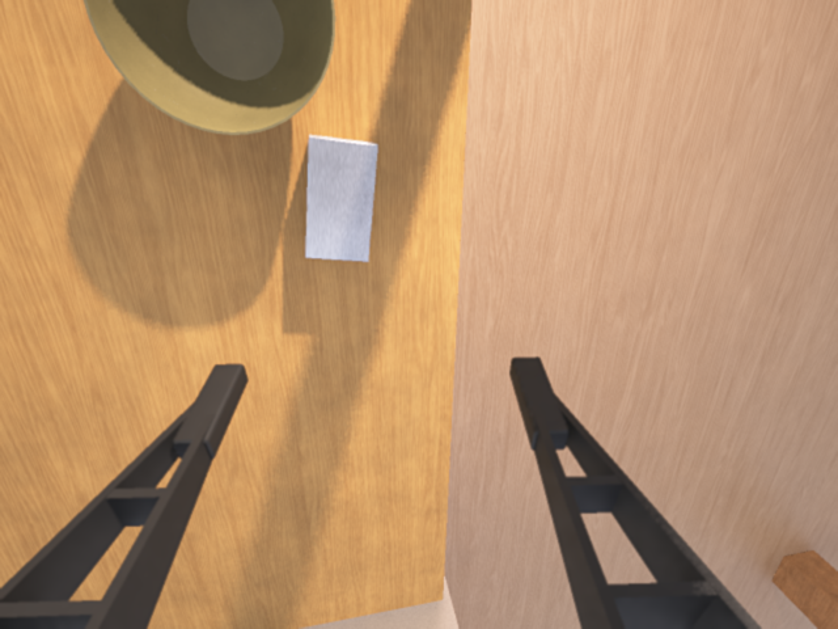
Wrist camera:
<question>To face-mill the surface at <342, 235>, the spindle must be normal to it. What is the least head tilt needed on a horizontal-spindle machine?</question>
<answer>90°</answer>
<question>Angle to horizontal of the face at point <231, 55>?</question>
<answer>0°</answer>
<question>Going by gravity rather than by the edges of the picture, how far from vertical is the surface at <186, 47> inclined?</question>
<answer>46°</answer>
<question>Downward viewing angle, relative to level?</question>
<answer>64°</answer>
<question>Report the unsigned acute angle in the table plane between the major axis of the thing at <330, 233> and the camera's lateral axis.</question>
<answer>83°</answer>
